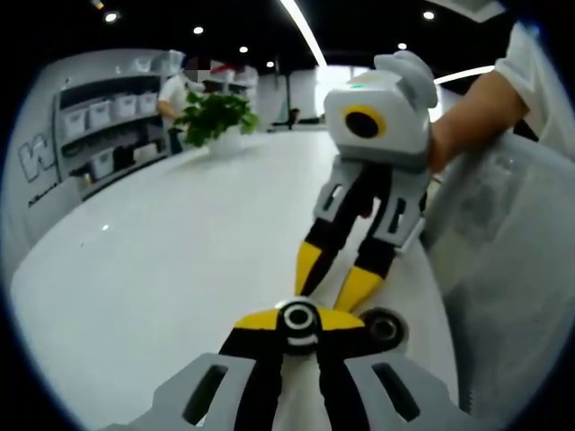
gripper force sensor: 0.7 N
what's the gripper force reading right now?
The gripper force sensor reads 0.7 N.
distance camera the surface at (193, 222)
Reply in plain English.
The depth is 27.7cm.
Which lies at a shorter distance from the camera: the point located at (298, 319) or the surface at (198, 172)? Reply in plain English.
The point located at (298, 319), it seems.
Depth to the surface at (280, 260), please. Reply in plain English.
It's about 20.1cm away.
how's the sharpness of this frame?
A bit soft and blurry
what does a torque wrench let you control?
How tightly a fastener is turned
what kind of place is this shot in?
It's an indoor room with a dark ceiling and storage shelves along the wall.
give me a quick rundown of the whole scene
Two grippers with yellow and black fingertips are working close together over a white table, with small round ring-shaped parts near the tips. An arm reaches in from the right to the far gripper. Further back there's a leafy green plant, a person in a light top and shelves of bins.
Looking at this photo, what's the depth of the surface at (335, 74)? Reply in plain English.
379.1cm or so.
